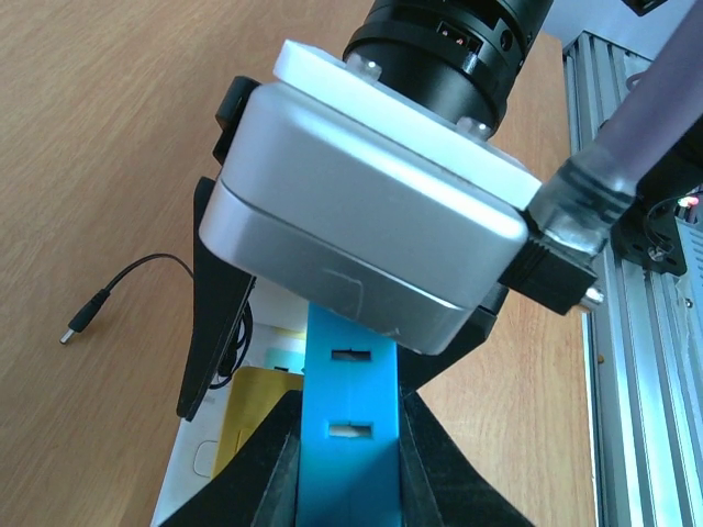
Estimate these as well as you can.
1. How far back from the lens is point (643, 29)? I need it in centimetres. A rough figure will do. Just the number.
61
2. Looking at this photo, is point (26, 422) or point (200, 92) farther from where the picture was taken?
point (200, 92)
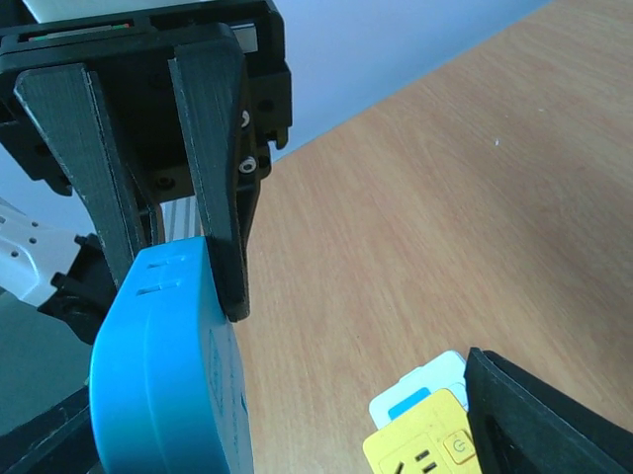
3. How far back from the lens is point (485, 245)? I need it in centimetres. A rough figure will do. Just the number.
35
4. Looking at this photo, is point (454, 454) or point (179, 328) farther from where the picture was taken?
point (454, 454)
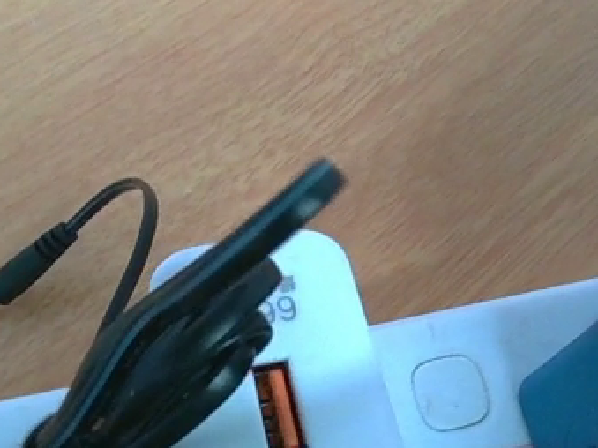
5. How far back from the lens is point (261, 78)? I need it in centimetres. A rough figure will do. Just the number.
21
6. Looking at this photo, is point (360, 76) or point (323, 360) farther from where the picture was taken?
point (360, 76)
